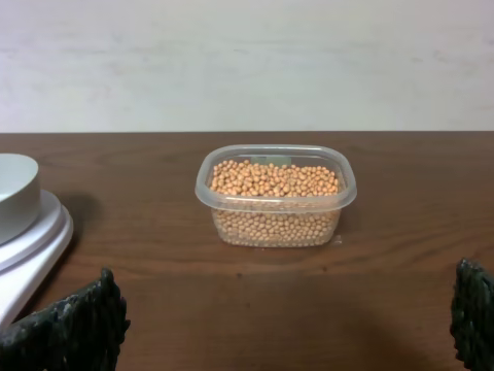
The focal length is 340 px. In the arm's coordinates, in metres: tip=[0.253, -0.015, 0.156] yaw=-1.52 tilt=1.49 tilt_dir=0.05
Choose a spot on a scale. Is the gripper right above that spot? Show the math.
Scale: pixel (0, 274)
Spot straight below the gripper: below the picture
Offset right in the picture ≈ -0.233 m
Offset up in the picture ≈ 0.135 m
Picture right, in the arm's axes = (cos(yaw), sin(yaw)) = (cos(-1.52), sin(-1.52)) = (0.051, -0.999)
Picture up, in the arm's axes = (-sin(yaw), cos(yaw)) = (0.999, 0.051)
Move = offset right * picture right + offset up * picture up = -0.233 * (0.051, -0.999) + 0.135 * (0.999, 0.051) = (0.123, 0.240) m
Goal = tip + move = (0.253, -0.015) + (0.123, 0.240) = (0.376, 0.225) m
Distance to move = sqrt(0.123^2 + 0.240^2) = 0.270 m
Lined up (within 0.02 m)? 0.270 >= 0.02, so no
